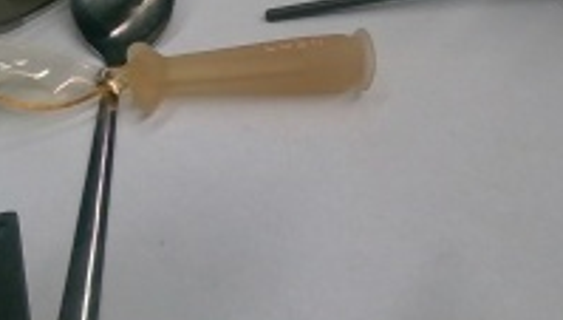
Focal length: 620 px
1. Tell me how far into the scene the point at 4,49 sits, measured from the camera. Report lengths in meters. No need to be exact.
Looks like 0.21 m.
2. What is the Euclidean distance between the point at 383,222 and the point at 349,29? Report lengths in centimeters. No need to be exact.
Somewhere around 10 cm.
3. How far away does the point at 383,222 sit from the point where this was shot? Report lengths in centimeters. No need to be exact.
Somewhere near 18 cm.
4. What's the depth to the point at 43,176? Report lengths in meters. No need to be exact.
The point at 43,176 sits about 0.17 m away.
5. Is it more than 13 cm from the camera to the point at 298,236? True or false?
True
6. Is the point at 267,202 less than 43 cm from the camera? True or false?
True
